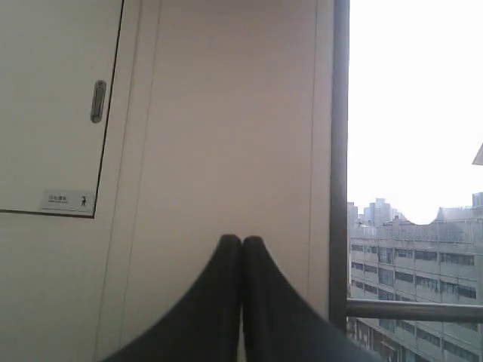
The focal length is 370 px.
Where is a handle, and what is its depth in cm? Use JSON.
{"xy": [98, 101], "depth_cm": 110.9}
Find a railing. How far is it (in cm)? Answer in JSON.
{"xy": [415, 309], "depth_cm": 118.6}
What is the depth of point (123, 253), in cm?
106.0
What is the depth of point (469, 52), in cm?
130.7
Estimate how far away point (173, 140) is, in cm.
111.2
